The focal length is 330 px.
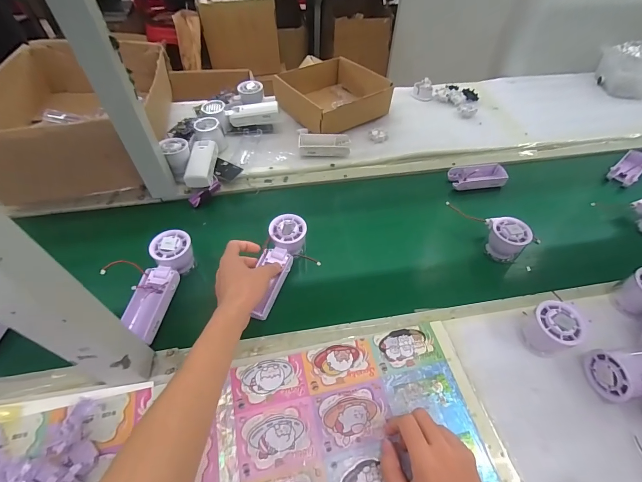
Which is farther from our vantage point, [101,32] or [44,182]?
[44,182]

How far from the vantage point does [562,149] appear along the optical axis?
74.6 centimetres

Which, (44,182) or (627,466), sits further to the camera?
(44,182)

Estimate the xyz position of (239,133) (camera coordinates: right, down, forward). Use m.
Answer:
(-0.181, -0.239, 0.736)

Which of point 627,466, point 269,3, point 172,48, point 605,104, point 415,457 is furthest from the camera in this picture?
point 172,48

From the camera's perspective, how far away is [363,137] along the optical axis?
0.726 metres

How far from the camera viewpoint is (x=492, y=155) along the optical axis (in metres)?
0.716

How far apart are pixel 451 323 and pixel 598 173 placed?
53.2 cm

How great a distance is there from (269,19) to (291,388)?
5.932 ft

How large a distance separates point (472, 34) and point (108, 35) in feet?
2.951

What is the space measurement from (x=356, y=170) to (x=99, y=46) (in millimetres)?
451

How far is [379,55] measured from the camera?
196.4cm

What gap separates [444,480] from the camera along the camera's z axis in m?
0.315

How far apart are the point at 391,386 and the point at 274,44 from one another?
5.997ft

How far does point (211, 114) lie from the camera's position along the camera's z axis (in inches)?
27.83

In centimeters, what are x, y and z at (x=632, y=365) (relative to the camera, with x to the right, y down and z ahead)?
(36.1, 14.5, 38.4)

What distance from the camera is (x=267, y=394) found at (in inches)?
15.91

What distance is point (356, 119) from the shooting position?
72.3 cm

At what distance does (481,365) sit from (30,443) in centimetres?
53.5

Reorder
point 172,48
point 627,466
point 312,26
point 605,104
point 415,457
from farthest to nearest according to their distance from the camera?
point 312,26 → point 172,48 → point 605,104 → point 627,466 → point 415,457

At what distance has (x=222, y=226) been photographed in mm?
601

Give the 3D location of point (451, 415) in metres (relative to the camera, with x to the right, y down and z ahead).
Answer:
(0.157, 0.209, 0.396)
